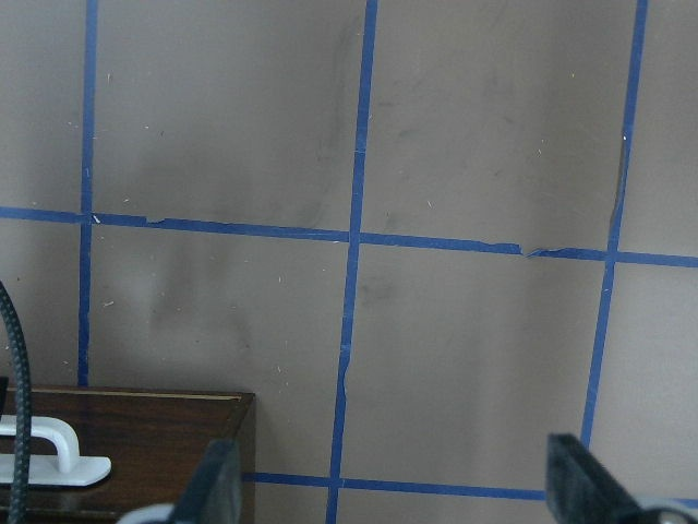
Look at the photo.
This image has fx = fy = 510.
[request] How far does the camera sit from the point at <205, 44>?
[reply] About 0.439 meters
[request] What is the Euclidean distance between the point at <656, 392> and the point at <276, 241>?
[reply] About 0.387 meters
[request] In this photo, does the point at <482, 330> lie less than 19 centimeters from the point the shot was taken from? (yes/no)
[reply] No
